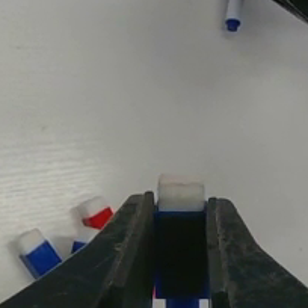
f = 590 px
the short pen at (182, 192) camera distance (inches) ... 6
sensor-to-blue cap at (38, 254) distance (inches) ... 11
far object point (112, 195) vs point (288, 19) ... point (288, 19)
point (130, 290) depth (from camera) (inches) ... 4
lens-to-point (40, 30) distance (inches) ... 13
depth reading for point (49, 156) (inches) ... 12
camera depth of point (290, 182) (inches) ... 15
